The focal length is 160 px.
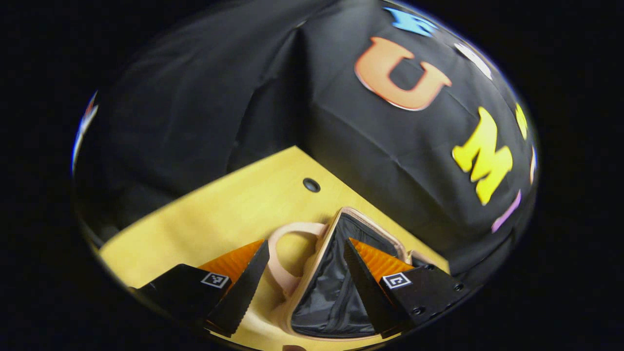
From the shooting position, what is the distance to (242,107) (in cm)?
44.7

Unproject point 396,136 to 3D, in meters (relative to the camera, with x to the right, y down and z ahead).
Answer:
(0.249, -0.137, 0.391)

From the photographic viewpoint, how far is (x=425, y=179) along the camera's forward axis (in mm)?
402

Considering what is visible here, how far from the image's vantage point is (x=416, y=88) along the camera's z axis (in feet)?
0.990

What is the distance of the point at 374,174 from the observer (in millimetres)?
468

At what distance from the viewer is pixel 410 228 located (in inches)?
19.32

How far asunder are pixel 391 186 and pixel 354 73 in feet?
1.373

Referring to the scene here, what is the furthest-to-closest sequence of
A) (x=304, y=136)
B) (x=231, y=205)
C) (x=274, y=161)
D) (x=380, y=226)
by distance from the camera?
(x=304, y=136), (x=274, y=161), (x=380, y=226), (x=231, y=205)

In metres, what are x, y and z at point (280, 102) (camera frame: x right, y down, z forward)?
(-0.104, -0.289, 0.460)

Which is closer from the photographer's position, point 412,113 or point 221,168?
point 412,113

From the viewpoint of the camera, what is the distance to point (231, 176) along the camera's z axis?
0.278 meters

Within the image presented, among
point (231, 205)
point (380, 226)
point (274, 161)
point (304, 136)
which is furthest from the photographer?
point (304, 136)

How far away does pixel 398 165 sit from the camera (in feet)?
1.393

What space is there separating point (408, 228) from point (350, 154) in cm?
40.2

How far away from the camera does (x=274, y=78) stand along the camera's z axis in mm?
409

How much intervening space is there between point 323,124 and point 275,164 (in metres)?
0.207

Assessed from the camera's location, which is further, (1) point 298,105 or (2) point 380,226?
(1) point 298,105

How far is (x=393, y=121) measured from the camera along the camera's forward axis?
37.6 centimetres

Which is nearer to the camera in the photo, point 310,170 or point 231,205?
point 231,205

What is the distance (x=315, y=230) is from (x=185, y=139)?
48.1cm

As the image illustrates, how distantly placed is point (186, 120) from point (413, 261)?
0.753 m

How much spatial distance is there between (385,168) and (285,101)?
40.5 cm

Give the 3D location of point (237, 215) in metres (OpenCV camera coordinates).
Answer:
(-0.117, 0.068, 0.223)
